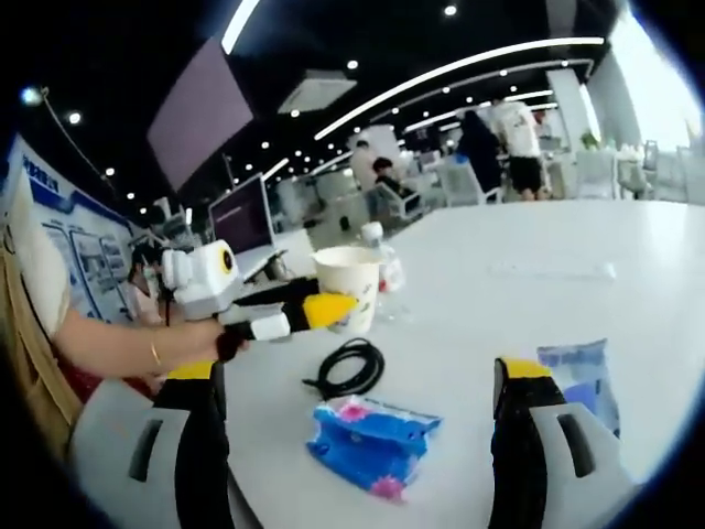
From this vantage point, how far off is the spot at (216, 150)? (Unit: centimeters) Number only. 55.1
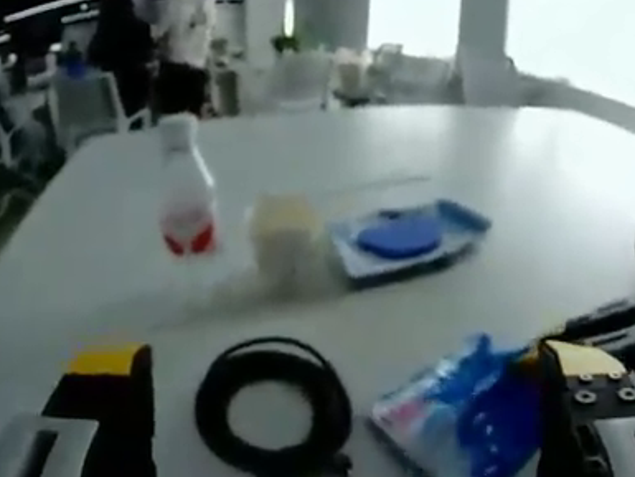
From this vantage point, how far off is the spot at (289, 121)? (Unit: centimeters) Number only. 95.6
